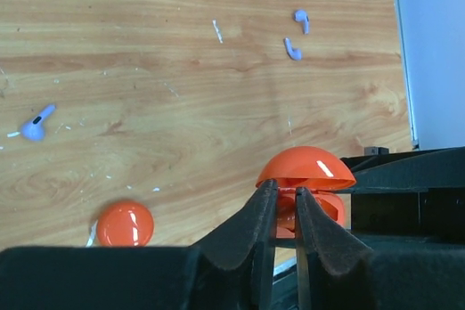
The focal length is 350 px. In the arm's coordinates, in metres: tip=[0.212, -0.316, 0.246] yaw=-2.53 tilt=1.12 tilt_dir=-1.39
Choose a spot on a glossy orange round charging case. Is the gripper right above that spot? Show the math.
Glossy orange round charging case: at (126, 224)
Going straight down, the gripper lands at: (283, 192)
Gap right in the picture ≈ -0.001 m
Gap up in the picture ≈ -0.037 m
Picture right, in the arm's axes = (cos(yaw), sin(yaw)) = (cos(-2.53), sin(-2.53)) = (-0.819, -0.574)
Picture up, in the arm's axes = (-sin(yaw), cos(yaw)) = (0.574, -0.819)
Move = gap right × picture right + gap up × picture up = -0.001 × (-0.819, -0.574) + (-0.037) × (0.574, -0.819) = (-0.020, 0.031) m
Target = tip + move = (0.212, -0.316) + (-0.020, 0.031) = (0.192, -0.285) m
Length of the move = √((-0.020)² + 0.031²) = 0.037 m
Lined up (within 0.02 m)? 0.037 ≥ 0.02, so no
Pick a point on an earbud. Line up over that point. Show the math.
Earbud: at (33, 128)
Going straight down, the gripper lands at: (283, 192)
Gap right in the picture ≈ -0.074 m
Gap up in the picture ≈ 0.041 m
Picture right, in the arm's axes = (cos(yaw), sin(yaw)) = (cos(-2.53), sin(-2.53)) = (-0.819, -0.574)
Picture up, in the arm's axes = (-sin(yaw), cos(yaw)) = (0.574, -0.819)
Move = gap right × picture right + gap up × picture up = -0.074 × (-0.819, -0.574) + 0.041 × (0.574, -0.819) = (0.084, 0.009) m
Target = tip + move = (0.212, -0.316) + (0.084, 0.009) = (0.296, -0.307) m
Length of the move = √(0.084² + 0.009²) = 0.084 m
Lined up before the move (within 0.02 m)? 0.084 ≥ 0.02, so no
